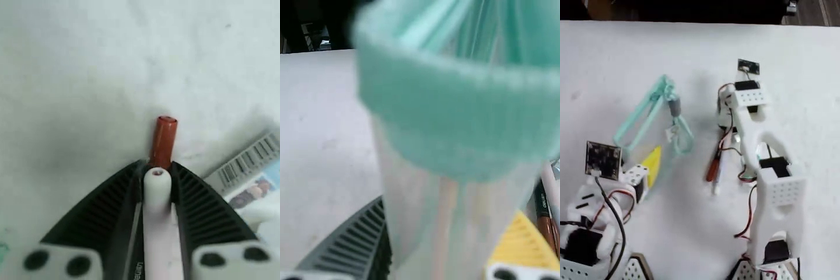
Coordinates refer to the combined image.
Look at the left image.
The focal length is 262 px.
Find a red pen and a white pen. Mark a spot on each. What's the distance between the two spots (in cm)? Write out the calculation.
Red pen: at (163, 137), depth ≈ 12.5 cm
White pen: at (157, 193), depth ≈ 12.0 cm
Gap across the image ≈ 2.6 cm
Depth gap = 12.5 - 12.0 = 0.5 cm
Total distance = √(gap across the image² + depth gap²) = √(2.6² + 0.5²) = 2.6 cm
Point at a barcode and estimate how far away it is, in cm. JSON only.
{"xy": [248, 160], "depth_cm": 12.8}
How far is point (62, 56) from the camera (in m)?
0.12
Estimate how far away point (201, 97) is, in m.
0.12
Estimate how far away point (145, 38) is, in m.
0.12
